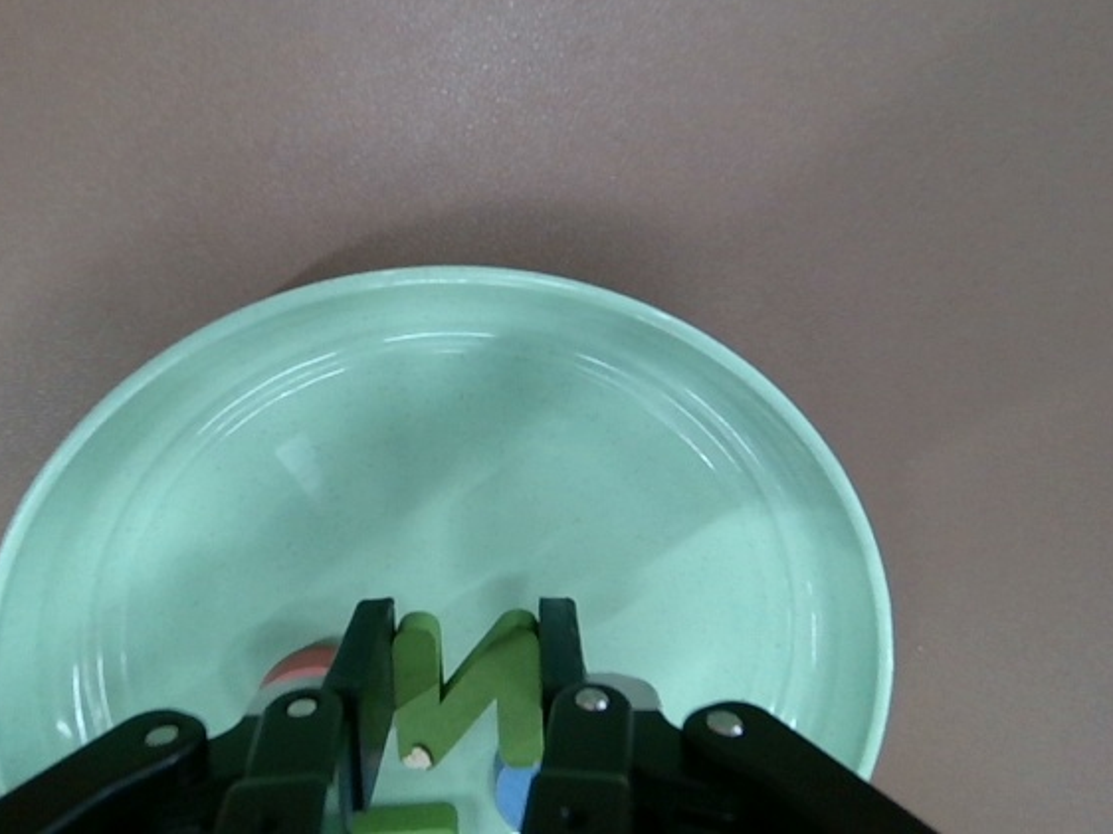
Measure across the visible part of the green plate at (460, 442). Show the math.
True size ≈ 17.3 cm
Opposite edges: (6, 535), (864, 515)
Apparent size = √((864 - 6)² + (535 - 515)²) = 858 px
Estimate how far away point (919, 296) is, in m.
0.18
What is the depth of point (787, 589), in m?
0.18
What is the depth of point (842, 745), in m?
0.18
